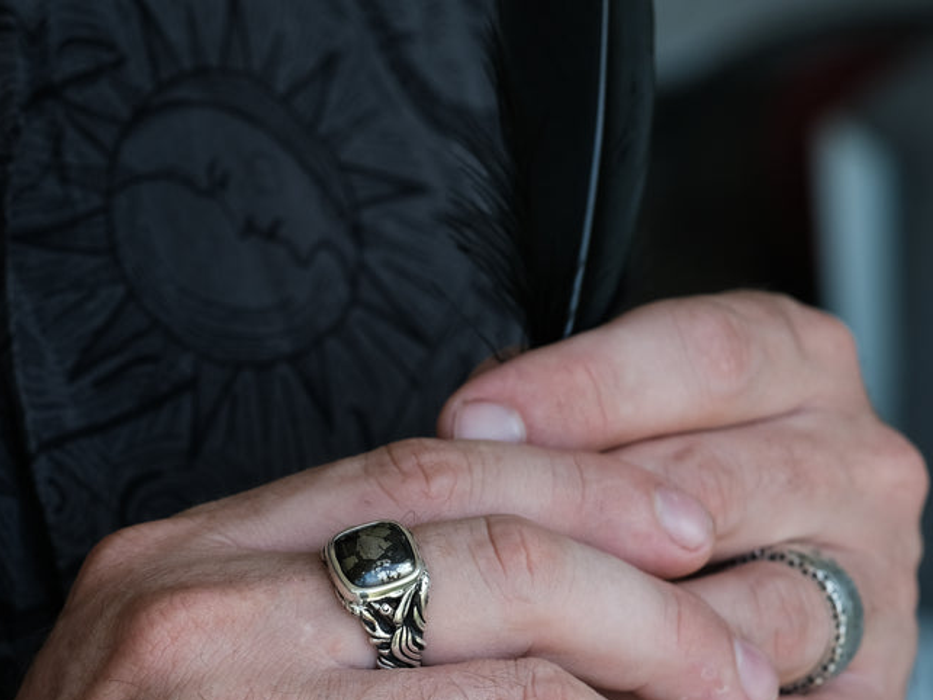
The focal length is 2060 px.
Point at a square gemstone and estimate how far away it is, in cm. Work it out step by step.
Location: (375, 555)
Opposite edges: (334, 556), (415, 554)
Size in the image = sqrt((415 - 334)^2 + (556 - 554)^2) = 81 px
True size ≈ 1.2 cm
Distance from the camera = focal length * true size / size in the image = 2060 * 1.2 / 81 = 30.5 cm
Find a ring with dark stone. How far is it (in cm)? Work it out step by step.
Location: (382, 588)
Opposite edges: (360, 525), (411, 667)
Size in the image = sqrt((411 - 360)^2 + (667 - 525)^2) = 151 px
True size ≈ 2.2 cm
Distance from the camera = focal length * true size / size in the image = 2060 * 2.2 / 151 = 30.0 cm
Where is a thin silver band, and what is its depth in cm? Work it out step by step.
Location: (837, 606)
Opposite edges: (800, 549), (843, 670)
Size in the image = sqrt((843 - 800)^2 + (670 - 549)^2) = 128 px
True size ≈ 2.2 cm
Distance from the camera = focal length * true size / size in the image = 2060 * 2.2 / 128 = 35.4 cm
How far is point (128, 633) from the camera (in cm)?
29.9
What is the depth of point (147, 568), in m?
0.309
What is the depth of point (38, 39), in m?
0.369
